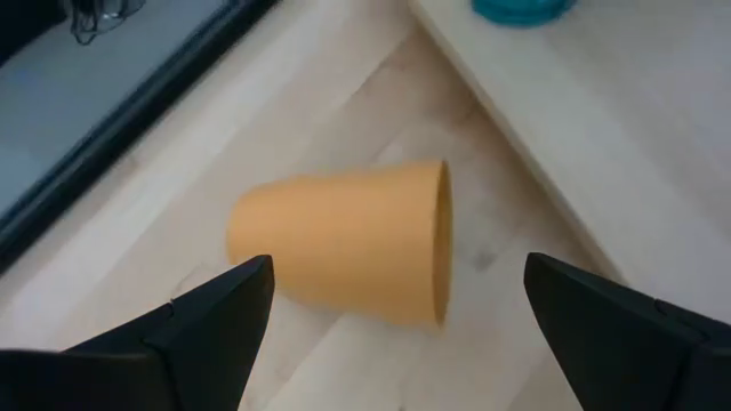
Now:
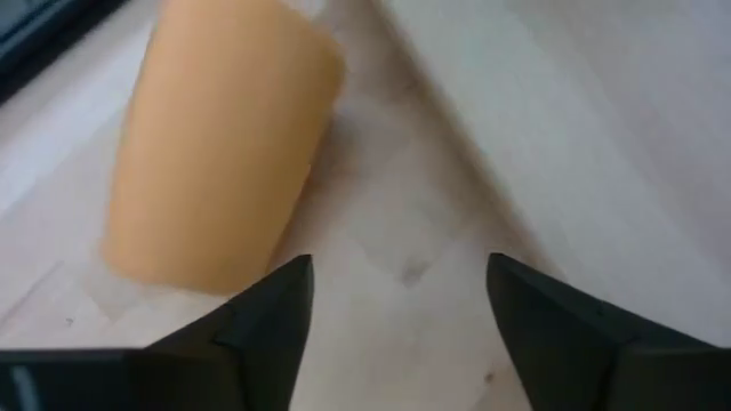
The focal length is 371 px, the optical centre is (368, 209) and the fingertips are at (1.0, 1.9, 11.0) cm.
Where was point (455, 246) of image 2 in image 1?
[515, 240]
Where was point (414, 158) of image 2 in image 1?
[475, 170]
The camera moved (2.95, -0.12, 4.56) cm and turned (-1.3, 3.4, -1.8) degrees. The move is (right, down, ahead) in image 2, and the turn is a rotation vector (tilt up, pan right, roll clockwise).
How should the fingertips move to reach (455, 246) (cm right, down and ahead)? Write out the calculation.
In image 1: (515, 240)
Lens distortion: small
Corrected for the turn = (515, 240) rotated by (1.3, -3.4, 1.8) degrees = (489, 235)
Shift in x = 489 - 455 = 34 px
Pixels from centre = 489 - 368 = 121 px
Depth = (focal length × move right - pixels from centre × move ahead) / shift = (371 × 2.95 - 121 × 4.56) / 34 = (1094.45 - 551.76) / 34 = 542.69 / 34 = 16.0 cm
Right of the camera = (x - centre x) × depth / focal length = (455 - 368) × 16.0 / 371 = 3.8 cm
Down from the camera = (y - centre y) × depth / focal length = (246 - 209) × 16.0 / 371 = 1.6 cm
From the fingertips = (right, down, depth) - fingertips = (3.8, 1.6, 16.0) - (1.0, 1.9, 11.0) = (2.8, -0.3, 5.0) cm
Would closing now pinch that exact spot? no
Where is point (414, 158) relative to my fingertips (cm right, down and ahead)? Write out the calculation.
In image 1: (475, 170)
Lens distortion: small
Corrected for the turn = (475, 170) rotated by (1.3, -3.4, 1.8) degrees = (453, 165)
Shift in x = 453 - 414 = 39 px
Pixels from centre = 453 - 368 = 85 px
Depth = (focal length × move right - pixels from centre × move ahead) / shift = (371 × 2.95 - 85 × 4.56) / 39 = (1094.45 - 387.6) / 39 = 706.85 / 39 = 18.1 cm
Right of the camera = (x - centre x) × depth / focal length = (414 - 368) × 18.1 / 371 = 2.2 cm
Down from the camera = (y - centre y) × depth / focal length = (158 - 209) × 18.1 / 371 = -2.5 cm
From the fingertips = (right, down, depth) - fingertips = (2.2, -2.5, 18.1) - (1.0, 1.9, 11.0) = (1.2, -4.4, 7.1) cm
Would closing now pinch that exact spot? no
